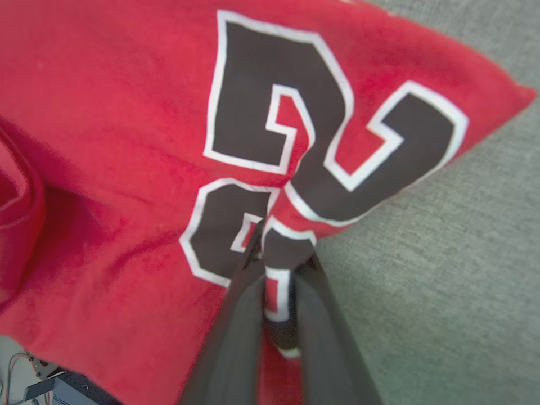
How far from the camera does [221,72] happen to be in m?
0.088

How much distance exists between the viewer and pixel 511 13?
0.251 ft

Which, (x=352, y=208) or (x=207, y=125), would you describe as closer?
(x=352, y=208)

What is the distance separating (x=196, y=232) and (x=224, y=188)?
0.019m

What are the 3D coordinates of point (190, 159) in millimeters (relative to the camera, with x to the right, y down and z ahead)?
(-28, -15, 96)

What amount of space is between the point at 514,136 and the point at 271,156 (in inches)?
2.82

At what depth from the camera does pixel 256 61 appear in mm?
85

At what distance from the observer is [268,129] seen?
0.294 feet

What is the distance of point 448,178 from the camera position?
0.084 meters

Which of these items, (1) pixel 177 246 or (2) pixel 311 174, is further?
(1) pixel 177 246

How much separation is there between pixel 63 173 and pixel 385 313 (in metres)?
0.129

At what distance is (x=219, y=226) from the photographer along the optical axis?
0.098 m

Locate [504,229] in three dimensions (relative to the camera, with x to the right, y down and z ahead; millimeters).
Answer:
(70, 8, 81)

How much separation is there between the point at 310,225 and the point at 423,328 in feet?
0.181

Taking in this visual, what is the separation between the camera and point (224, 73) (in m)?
0.088

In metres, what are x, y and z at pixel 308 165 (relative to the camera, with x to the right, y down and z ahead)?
(0.010, -0.010, 0.074)

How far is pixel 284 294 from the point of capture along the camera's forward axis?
0.243ft

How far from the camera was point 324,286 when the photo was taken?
0.071 metres

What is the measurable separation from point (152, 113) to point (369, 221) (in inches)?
3.27

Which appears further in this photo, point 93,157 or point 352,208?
point 93,157
